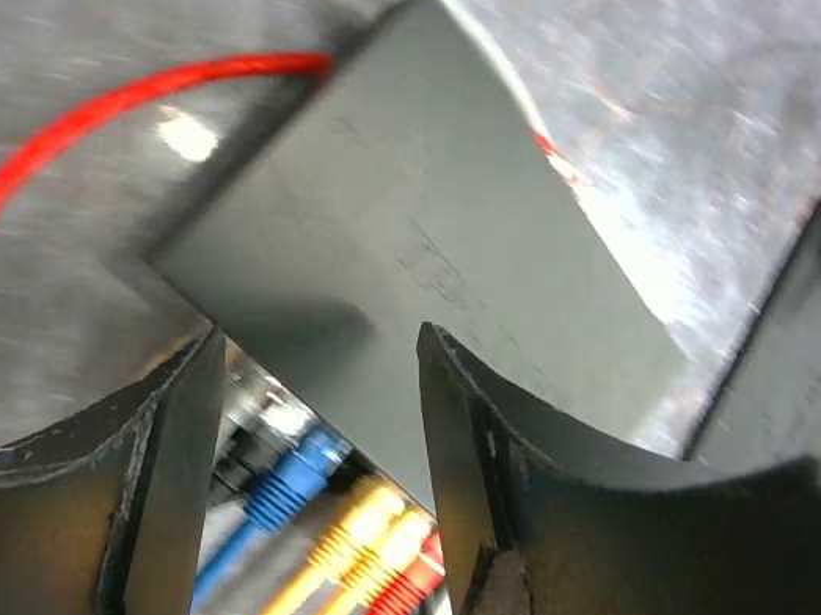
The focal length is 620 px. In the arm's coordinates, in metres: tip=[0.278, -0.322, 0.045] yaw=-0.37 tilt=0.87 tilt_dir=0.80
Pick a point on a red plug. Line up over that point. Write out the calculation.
Red plug: at (404, 595)
Going straight down, the gripper lands at: (306, 334)
Error right in the picture ≈ 0.038 m
Error up in the picture ≈ -0.089 m
Picture right, in the arm's axes = (cos(yaw), sin(yaw)) = (cos(-0.37), sin(-0.37)) = (0.932, -0.362)
Picture up, in the arm's axes = (-sin(yaw), cos(yaw)) = (0.362, 0.932)
Move = error right · picture right + error up · picture up = 0.038 · (0.932, -0.362) + (-0.089) · (0.362, 0.932) = (0.003, -0.097) m
Target = tip + move = (0.278, -0.322) + (0.003, -0.097) = (0.281, -0.419) m
Distance to move = √(0.003² + (-0.097)²) = 0.097 m
Lined up before the move (within 0.02 m)? 0.097 ≥ 0.02, so no
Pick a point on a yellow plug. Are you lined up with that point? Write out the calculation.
Yellow plug: at (375, 504)
Going straight down, the gripper lands at: (306, 334)
Error right in the picture ≈ 0.027 m
Error up in the picture ≈ -0.057 m
Picture right, in the arm's axes = (cos(yaw), sin(yaw)) = (cos(-0.37), sin(-0.37)) = (0.932, -0.362)
Picture up, in the arm's axes = (-sin(yaw), cos(yaw)) = (0.362, 0.932)
Move = error right · picture right + error up · picture up = 0.027 · (0.932, -0.362) + (-0.057) · (0.362, 0.932) = (0.005, -0.063) m
Target = tip + move = (0.278, -0.322) + (0.005, -0.063) = (0.283, -0.385) m
Distance to move = √(0.005² + (-0.063)²) = 0.063 m
Lined up (within 0.02 m)? 0.063 ≥ 0.02, so no
